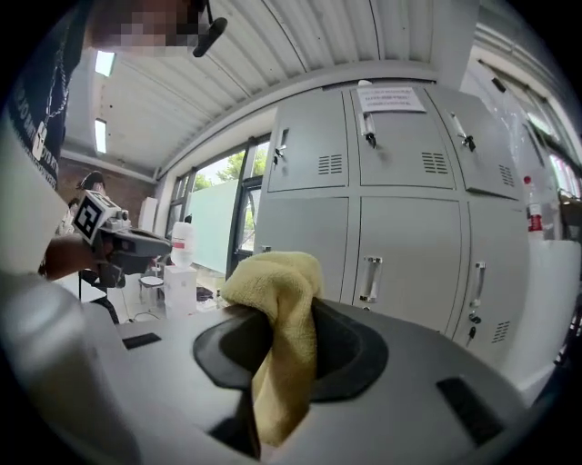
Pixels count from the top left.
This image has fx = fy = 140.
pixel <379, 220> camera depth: 12 inches
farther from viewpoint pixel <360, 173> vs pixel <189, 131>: Pixel <189, 131>
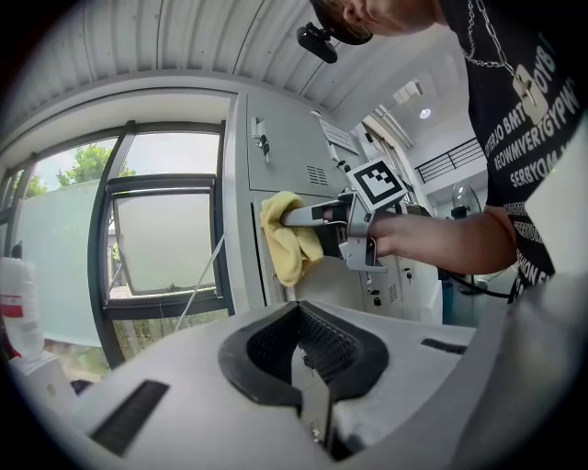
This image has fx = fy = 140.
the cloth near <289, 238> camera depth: 9 inches
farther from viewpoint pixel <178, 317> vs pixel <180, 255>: Pixel <180, 255>
